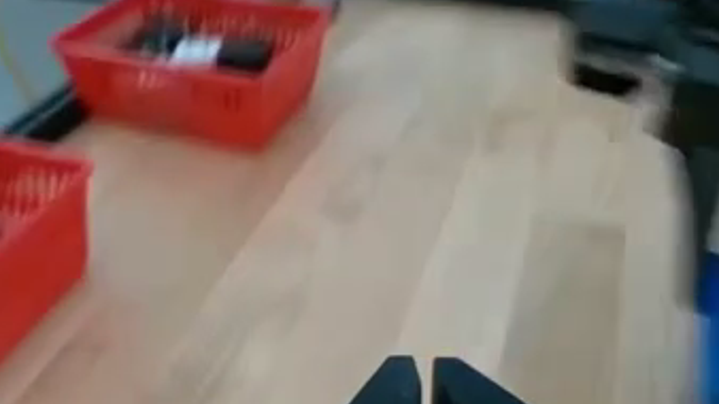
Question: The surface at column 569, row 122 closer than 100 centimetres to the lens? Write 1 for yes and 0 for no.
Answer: 1

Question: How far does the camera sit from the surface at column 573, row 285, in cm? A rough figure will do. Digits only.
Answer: 34

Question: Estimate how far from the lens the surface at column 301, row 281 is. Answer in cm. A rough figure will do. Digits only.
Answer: 34

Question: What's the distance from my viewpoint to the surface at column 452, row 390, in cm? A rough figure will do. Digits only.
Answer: 9

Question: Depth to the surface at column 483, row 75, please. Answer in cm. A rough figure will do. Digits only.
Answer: 51

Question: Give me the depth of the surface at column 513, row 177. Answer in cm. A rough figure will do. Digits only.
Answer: 41

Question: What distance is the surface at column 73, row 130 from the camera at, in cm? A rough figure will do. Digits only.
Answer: 45

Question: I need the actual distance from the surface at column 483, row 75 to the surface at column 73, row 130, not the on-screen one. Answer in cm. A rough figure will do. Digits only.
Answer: 29

